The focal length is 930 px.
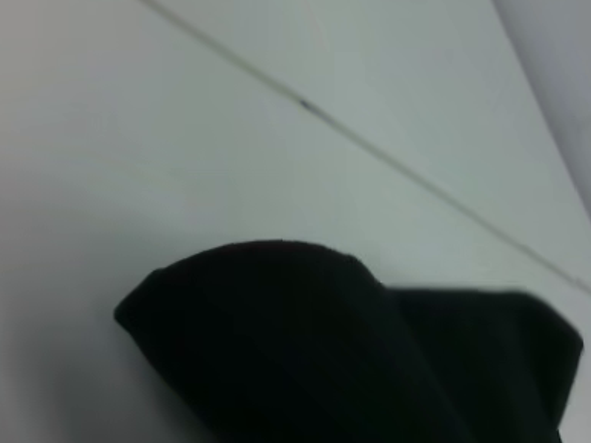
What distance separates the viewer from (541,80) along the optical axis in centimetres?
89.3

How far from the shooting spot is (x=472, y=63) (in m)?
0.728

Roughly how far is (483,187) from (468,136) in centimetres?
4.5

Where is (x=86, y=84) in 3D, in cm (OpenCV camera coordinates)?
(-6.3, -4.1, 27.8)

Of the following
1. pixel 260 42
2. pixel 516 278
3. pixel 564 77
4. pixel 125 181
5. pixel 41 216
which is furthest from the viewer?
pixel 564 77

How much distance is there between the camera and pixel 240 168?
33.5 centimetres

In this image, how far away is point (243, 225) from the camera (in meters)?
0.317

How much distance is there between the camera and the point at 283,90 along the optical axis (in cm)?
40.0

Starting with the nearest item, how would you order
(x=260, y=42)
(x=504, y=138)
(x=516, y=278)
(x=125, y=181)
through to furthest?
(x=125, y=181) → (x=260, y=42) → (x=516, y=278) → (x=504, y=138)

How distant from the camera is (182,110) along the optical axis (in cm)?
32.0

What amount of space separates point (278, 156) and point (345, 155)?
68 mm

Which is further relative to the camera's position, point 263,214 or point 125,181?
point 263,214

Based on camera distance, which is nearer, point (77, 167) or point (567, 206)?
point (77, 167)

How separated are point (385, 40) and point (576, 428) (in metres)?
0.248

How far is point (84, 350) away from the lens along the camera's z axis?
0.223 meters

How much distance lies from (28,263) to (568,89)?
2.426ft

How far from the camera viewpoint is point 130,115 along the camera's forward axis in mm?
291

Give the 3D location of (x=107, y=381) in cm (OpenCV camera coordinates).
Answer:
(-4.5, 3.9, 22.5)

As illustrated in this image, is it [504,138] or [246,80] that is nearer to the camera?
[246,80]

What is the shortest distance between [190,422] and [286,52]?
22.3cm

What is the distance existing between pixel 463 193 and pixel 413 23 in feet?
0.488

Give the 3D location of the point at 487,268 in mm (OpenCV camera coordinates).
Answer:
(107, 26, 522)

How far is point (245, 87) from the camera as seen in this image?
14.55 inches
